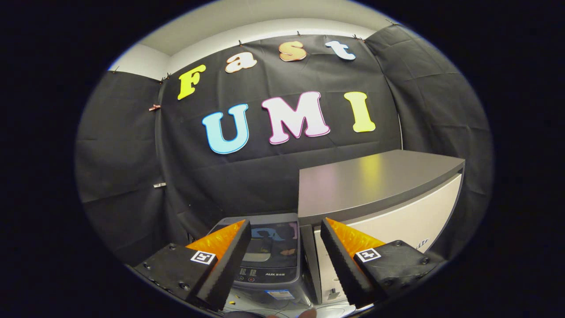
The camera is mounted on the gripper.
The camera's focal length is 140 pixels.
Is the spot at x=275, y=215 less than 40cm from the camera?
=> no
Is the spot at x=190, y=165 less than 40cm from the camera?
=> no
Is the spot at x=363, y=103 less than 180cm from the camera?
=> yes
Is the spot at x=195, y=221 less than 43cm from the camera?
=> no
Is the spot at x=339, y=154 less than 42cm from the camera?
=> no
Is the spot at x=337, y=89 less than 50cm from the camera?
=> no
